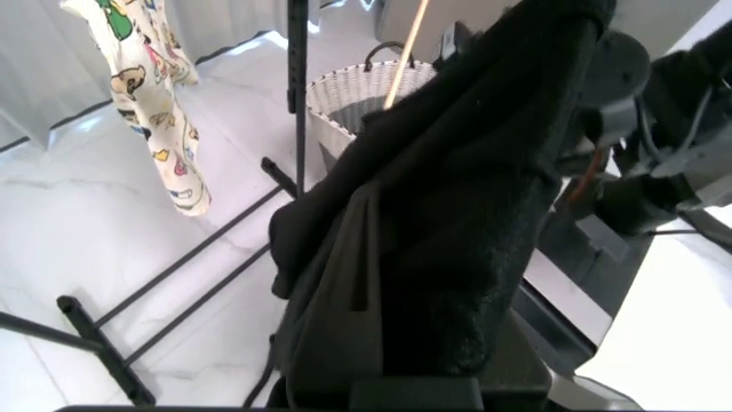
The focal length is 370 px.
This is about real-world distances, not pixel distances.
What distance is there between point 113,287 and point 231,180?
481 millimetres

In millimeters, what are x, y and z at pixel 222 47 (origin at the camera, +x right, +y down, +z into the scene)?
(-608, -688, 1552)

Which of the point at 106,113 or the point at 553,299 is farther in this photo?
the point at 106,113

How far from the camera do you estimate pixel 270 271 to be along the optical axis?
1.16 metres

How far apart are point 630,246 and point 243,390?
3.147 feet

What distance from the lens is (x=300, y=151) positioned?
42.00 inches

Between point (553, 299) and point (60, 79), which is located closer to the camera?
point (553, 299)

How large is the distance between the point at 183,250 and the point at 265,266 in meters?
0.26

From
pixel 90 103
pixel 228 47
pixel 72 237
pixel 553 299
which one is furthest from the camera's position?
pixel 228 47

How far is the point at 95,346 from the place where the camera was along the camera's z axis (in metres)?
0.91

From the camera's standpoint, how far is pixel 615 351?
115.9 centimetres

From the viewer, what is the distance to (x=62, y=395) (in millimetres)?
920

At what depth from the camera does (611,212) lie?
51.2cm

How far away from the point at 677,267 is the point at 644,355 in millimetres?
411

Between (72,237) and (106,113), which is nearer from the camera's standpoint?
(72,237)

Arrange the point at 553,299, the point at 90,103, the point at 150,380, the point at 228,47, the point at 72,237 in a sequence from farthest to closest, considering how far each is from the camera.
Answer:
1. the point at 228,47
2. the point at 90,103
3. the point at 72,237
4. the point at 150,380
5. the point at 553,299

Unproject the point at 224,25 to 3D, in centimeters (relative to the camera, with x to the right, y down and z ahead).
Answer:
(-57.3, -74.7, 148.4)

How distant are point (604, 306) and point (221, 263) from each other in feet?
3.33

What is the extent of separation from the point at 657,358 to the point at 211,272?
56.33 inches

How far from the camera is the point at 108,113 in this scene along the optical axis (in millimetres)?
1327

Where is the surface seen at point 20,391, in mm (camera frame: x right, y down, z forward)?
(-857, 448, 908)

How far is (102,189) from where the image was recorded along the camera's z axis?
3.921 ft

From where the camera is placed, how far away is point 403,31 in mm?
1700
